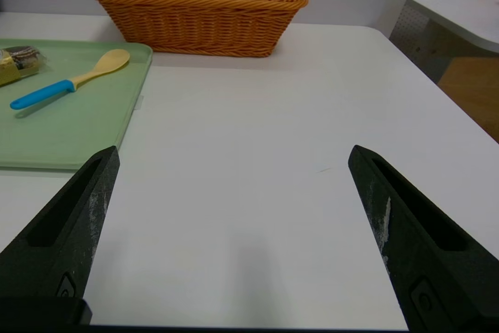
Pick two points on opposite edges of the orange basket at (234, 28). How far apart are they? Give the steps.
True size ≈ 24.0 cm
Opposite edges: (118, 28), (285, 28)
Size in pixels = 285 - 118 = 167 px
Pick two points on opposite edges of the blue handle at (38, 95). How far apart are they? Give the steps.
True size ≈ 7.3 cm
Opposite edges: (9, 105), (73, 84)
Size in pixels = √((73 - 9)² + (105 - 84)²) = 67 px
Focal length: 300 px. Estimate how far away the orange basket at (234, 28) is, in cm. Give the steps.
Distance from the camera = focal length · true size / size in pixels = 300 · 24.0 / 167 = 43.1 cm
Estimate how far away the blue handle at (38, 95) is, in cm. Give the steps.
Distance from the camera = focal length · true size / size in pixels = 300 · 7.3 / 67 = 32.7 cm
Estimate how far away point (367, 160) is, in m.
0.102
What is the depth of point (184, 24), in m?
0.414
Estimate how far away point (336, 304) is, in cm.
19.5
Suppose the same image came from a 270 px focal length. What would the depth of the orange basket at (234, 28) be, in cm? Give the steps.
Distance from the camera = focal length · true size / size in pixels = 270 · 24.0 / 167 = 38.8 cm
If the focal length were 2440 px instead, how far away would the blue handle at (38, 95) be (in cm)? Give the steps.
Distance from the camera = focal length · true size / size in pixels = 2440 · 7.3 / 67 = 265.9 cm
